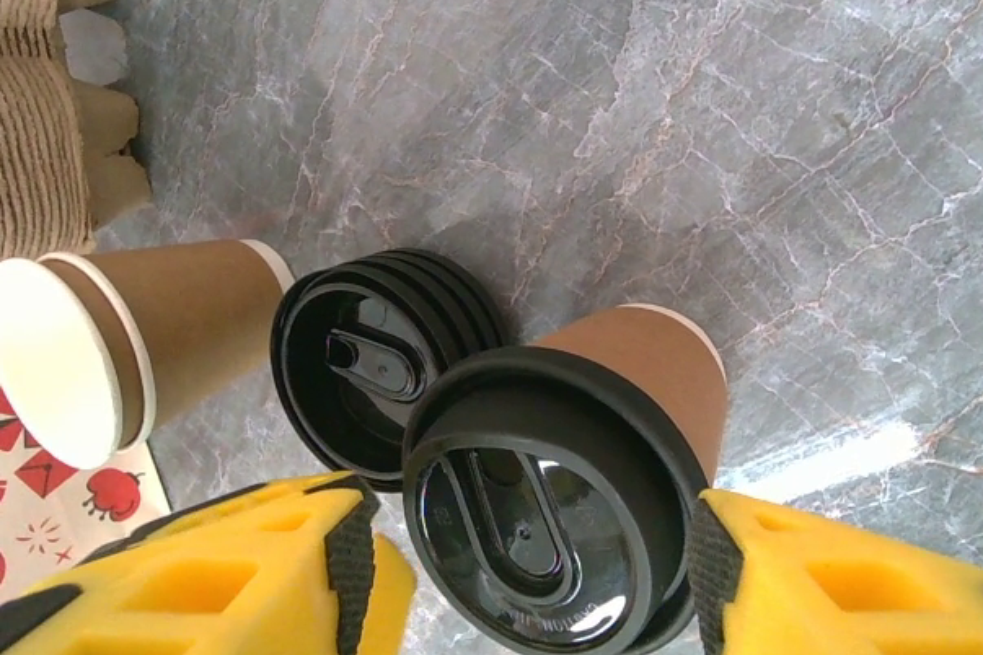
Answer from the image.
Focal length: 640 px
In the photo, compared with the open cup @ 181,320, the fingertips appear lower.
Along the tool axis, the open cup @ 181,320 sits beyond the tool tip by 15.8 centimetres.
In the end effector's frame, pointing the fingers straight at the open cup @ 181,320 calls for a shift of 14.3 centimetres to the left and 5.7 centimetres down.
